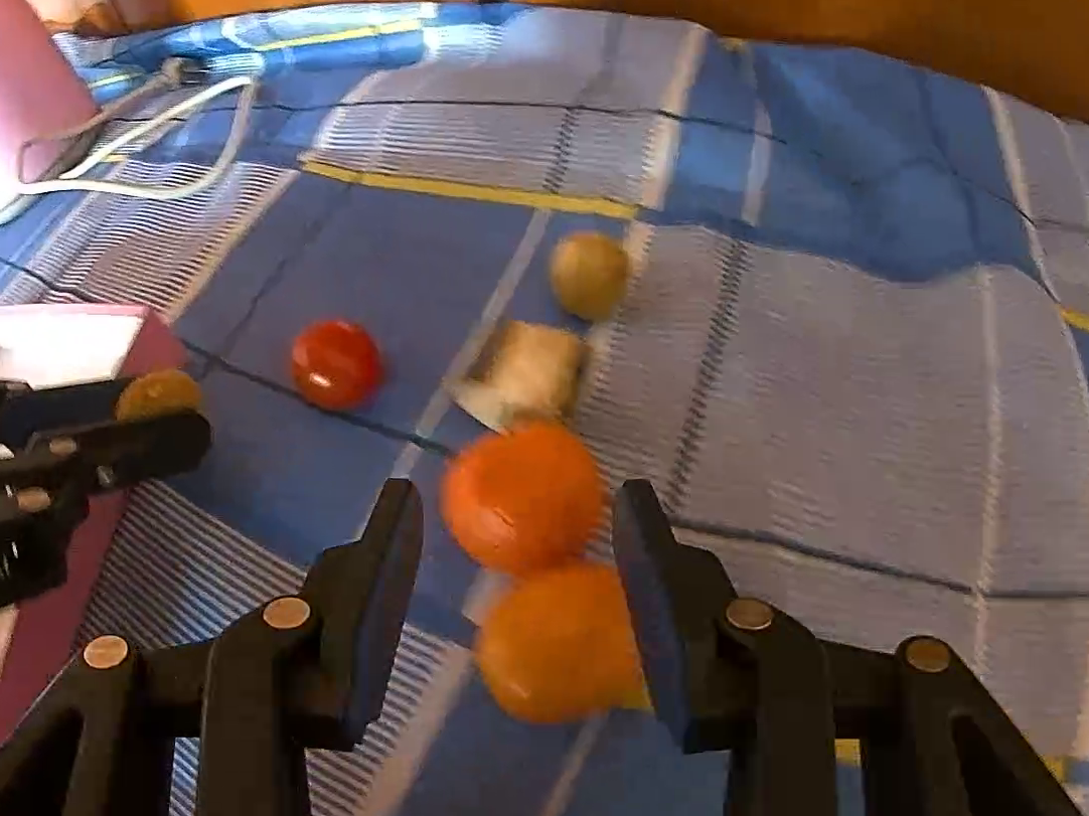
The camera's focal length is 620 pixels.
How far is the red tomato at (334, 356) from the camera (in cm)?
19.5
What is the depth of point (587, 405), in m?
0.182
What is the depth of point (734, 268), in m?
0.200
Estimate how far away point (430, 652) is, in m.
0.143
